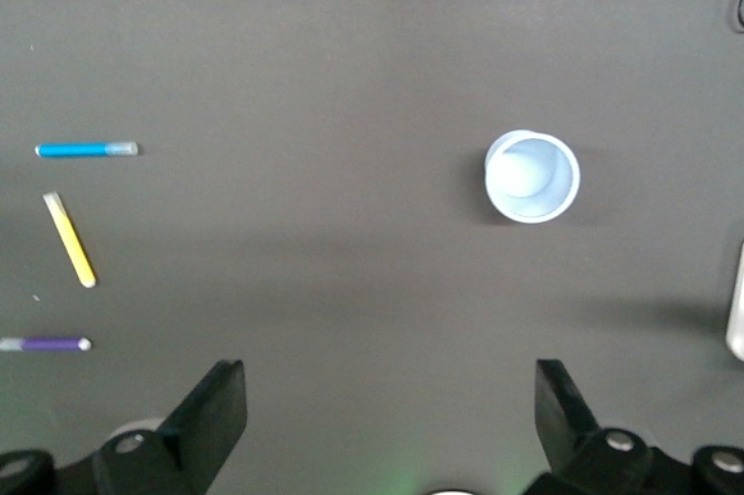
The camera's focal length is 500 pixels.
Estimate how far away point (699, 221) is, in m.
0.577
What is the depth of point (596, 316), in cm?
61.2
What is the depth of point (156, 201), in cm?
63.4
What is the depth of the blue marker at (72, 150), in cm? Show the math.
True span ≈ 13.6 cm
Edge pixels: (35, 150), (138, 150)
Span in pixels = 138 - 35 = 103 px
Depth = focal length · true span / span in pixels = 500 · 13.6 / 103 = 66.0 cm
